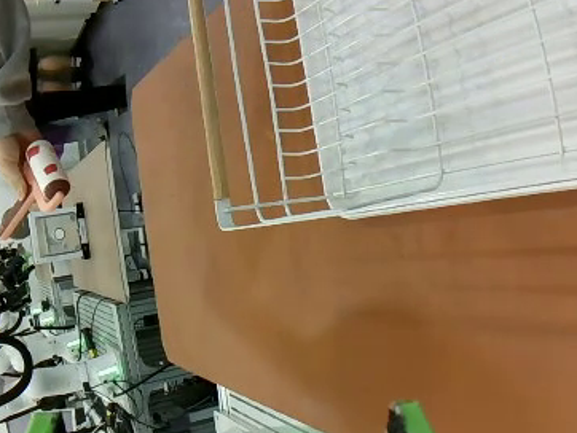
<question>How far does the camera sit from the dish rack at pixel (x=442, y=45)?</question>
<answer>Approximately 46.5 cm.</answer>
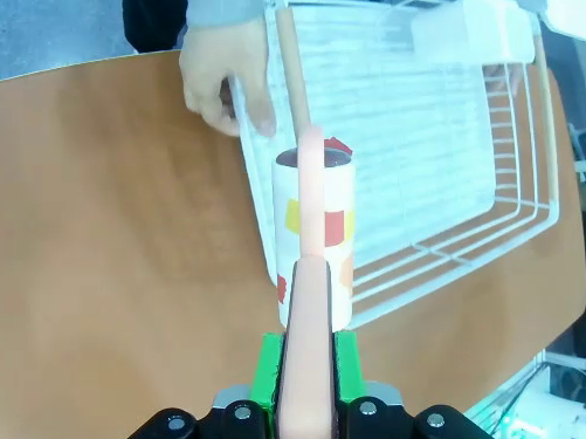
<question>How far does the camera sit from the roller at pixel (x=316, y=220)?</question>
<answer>Approximately 18.6 cm.</answer>
